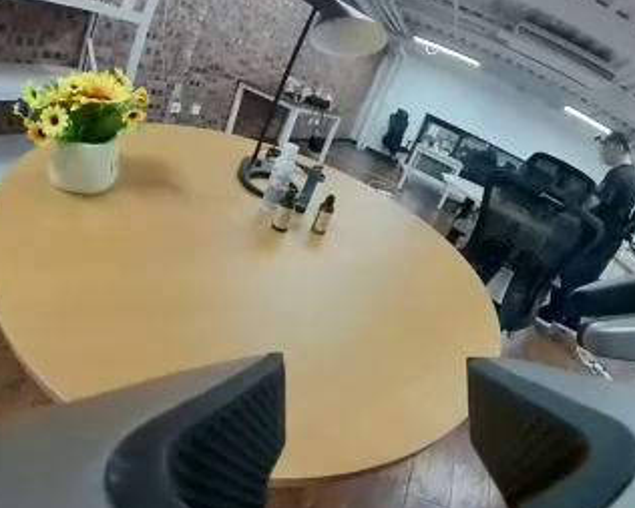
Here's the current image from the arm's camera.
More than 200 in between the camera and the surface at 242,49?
No
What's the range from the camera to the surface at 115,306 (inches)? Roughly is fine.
12
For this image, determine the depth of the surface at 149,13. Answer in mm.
1242
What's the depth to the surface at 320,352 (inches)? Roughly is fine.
14
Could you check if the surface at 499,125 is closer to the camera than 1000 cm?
Yes
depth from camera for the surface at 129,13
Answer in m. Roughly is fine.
1.16
